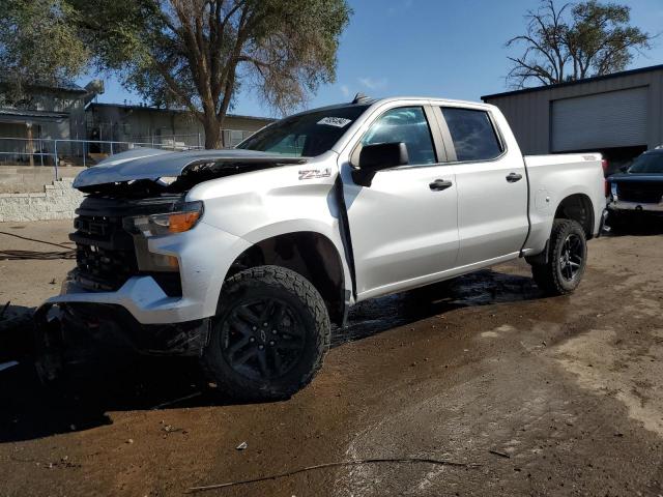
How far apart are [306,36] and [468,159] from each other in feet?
54.2

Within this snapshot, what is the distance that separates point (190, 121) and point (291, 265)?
2892cm

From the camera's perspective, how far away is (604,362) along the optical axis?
162 inches

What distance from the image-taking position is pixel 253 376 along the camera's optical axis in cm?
342

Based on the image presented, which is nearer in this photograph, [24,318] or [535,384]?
[535,384]

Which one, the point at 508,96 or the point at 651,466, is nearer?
the point at 651,466

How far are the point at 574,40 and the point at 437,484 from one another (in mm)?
44310

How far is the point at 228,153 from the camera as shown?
3.61 meters

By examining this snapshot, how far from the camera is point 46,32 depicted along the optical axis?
1593 cm

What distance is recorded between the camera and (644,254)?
8750 mm

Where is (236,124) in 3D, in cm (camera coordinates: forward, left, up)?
(3556, 587, 767)

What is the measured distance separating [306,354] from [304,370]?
95 millimetres

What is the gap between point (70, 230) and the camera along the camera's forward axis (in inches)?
480

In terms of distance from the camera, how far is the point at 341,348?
4.67 m

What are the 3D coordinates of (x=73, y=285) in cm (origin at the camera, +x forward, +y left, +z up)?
(356, 160, -23)

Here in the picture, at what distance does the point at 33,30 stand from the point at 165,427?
16.1 meters

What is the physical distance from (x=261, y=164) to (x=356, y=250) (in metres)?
0.85

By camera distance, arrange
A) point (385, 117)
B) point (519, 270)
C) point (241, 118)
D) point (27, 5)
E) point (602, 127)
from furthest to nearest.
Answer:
point (241, 118)
point (602, 127)
point (27, 5)
point (519, 270)
point (385, 117)

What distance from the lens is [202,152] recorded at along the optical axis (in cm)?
354

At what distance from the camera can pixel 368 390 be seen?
12.3 ft

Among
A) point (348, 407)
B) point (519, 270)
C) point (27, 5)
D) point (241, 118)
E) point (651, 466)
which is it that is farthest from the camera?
point (241, 118)

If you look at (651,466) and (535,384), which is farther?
(535,384)

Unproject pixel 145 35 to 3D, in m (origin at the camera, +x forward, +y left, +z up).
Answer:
(18.59, 6.02, 6.89)
